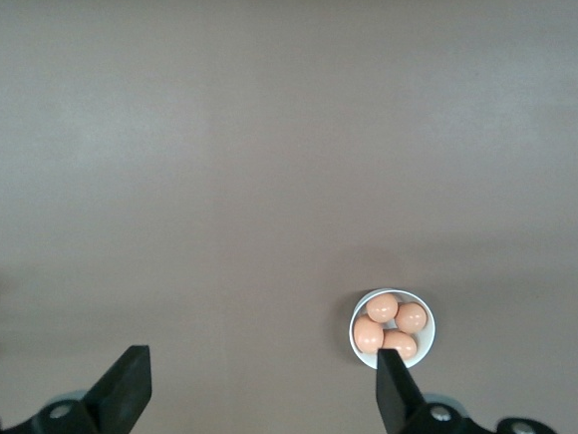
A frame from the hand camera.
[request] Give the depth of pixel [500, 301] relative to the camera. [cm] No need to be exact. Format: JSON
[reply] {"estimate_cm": 56}
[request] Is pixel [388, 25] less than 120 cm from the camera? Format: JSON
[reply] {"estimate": true}
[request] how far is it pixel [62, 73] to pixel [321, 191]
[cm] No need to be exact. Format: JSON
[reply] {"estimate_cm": 40}
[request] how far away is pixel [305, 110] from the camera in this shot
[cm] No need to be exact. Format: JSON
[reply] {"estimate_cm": 54}
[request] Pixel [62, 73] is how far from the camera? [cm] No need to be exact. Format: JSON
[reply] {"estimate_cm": 53}
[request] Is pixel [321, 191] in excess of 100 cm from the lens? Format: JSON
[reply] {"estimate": false}
